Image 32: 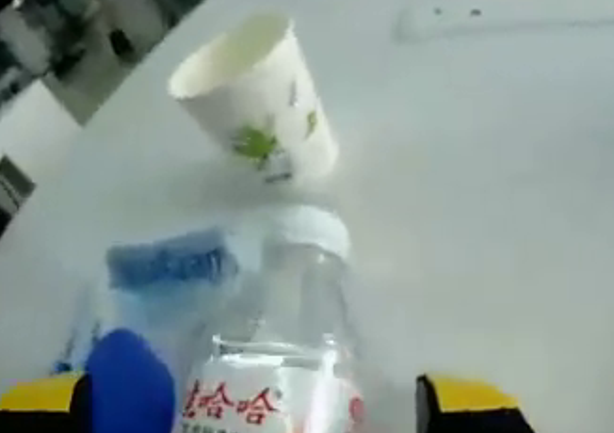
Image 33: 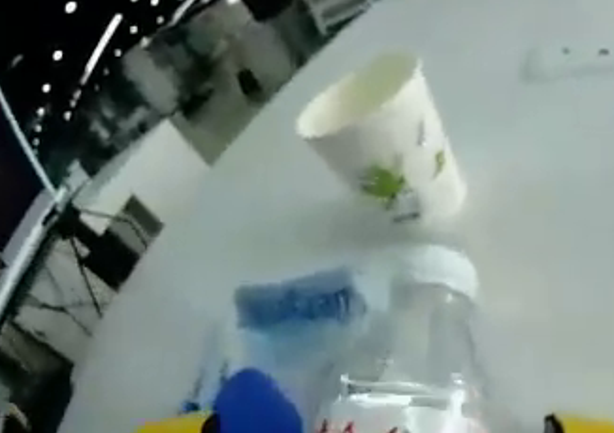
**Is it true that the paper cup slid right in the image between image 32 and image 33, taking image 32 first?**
yes

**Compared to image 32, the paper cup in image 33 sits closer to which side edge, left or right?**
right

